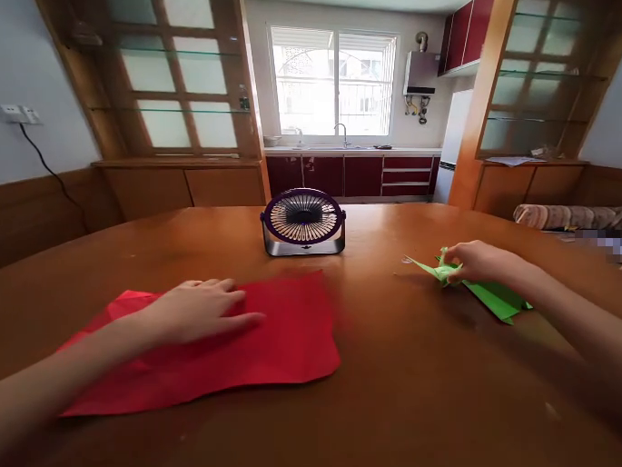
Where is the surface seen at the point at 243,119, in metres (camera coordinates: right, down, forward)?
(-0.398, -0.937, 1.849)

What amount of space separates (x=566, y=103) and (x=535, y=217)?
1.302m

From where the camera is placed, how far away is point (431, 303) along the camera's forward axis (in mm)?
421

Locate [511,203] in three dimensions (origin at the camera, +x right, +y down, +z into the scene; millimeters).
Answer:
(1378, -274, 1784)

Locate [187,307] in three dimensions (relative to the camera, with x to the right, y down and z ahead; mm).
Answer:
(-122, 100, 323)

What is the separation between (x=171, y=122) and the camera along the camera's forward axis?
2.012m

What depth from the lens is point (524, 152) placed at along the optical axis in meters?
1.939

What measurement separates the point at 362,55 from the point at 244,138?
3522mm

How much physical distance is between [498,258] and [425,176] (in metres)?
3.257

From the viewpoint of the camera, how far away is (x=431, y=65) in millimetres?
2998

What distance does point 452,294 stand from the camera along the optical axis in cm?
43.5

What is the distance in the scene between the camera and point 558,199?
175.6 cm

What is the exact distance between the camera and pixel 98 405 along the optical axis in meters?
0.280

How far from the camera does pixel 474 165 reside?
1.808 metres

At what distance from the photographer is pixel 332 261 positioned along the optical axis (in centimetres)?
57.0
